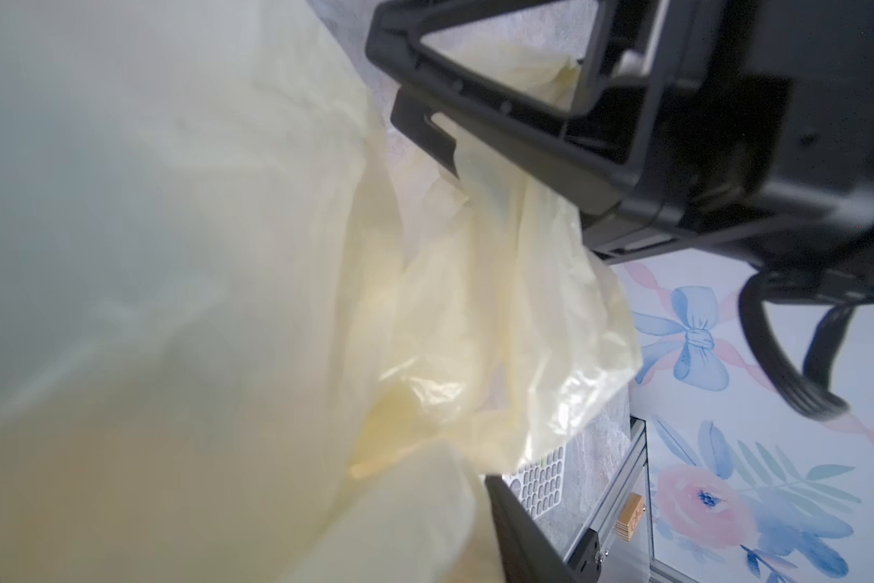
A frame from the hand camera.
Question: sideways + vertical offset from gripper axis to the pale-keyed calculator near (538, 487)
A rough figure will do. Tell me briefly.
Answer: The gripper should go 131 millimetres right and 225 millimetres down.

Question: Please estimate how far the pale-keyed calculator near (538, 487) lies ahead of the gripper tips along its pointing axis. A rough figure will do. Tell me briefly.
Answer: Around 165 millimetres forward.

